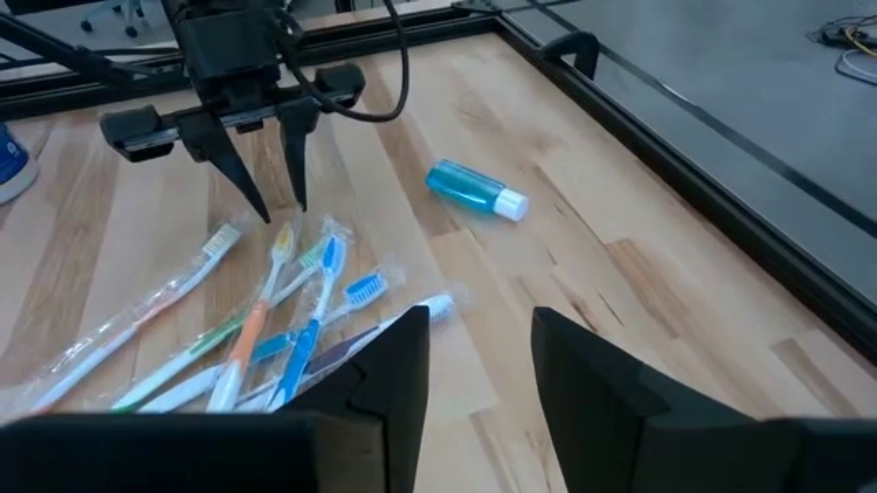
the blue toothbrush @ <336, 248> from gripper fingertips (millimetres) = 239
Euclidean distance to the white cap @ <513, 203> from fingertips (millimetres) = 267
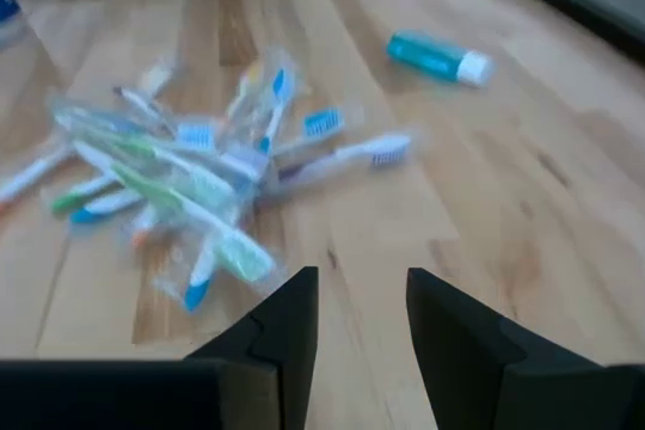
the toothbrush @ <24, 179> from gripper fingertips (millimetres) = 252
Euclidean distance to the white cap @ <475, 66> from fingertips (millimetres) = 264
